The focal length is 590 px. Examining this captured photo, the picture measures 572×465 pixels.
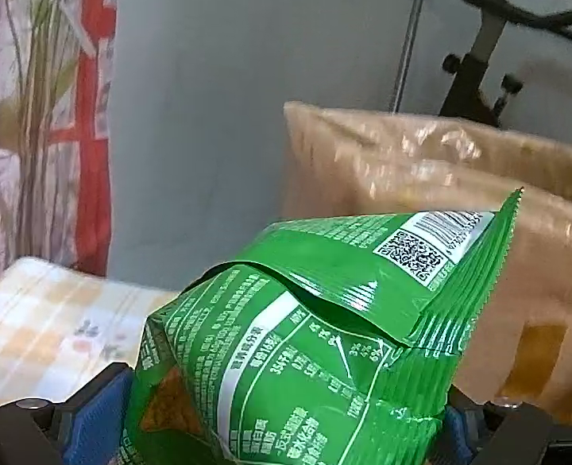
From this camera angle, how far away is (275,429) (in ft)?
0.33

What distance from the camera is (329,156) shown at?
0.29m

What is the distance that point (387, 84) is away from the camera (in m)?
1.78

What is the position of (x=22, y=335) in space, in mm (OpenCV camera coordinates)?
(-232, 91, 483)

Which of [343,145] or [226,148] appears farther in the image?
[226,148]

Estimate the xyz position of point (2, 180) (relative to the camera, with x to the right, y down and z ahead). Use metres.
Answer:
(-0.310, -0.057, 0.598)

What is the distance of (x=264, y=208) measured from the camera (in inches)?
61.94

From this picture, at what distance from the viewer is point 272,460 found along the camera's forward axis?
0.321 feet

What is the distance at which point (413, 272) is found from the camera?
0.12 metres

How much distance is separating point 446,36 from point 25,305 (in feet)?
5.13

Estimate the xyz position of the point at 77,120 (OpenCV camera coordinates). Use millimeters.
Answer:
(-276, -149, 746)

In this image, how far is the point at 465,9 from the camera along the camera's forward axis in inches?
65.72

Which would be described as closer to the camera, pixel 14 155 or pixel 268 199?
pixel 14 155

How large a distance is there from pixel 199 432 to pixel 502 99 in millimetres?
1420

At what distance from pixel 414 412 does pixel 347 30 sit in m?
1.60

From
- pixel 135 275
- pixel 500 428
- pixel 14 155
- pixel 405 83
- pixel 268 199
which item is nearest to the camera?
pixel 500 428

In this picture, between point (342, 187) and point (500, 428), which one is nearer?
point (500, 428)

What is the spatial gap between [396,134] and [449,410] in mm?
366

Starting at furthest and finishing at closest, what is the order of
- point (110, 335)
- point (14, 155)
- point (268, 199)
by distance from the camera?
point (268, 199), point (14, 155), point (110, 335)

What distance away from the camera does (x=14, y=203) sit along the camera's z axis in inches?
24.95

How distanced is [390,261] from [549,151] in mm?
413

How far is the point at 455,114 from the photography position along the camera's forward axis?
1.45 meters

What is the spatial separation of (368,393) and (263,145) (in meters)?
1.41
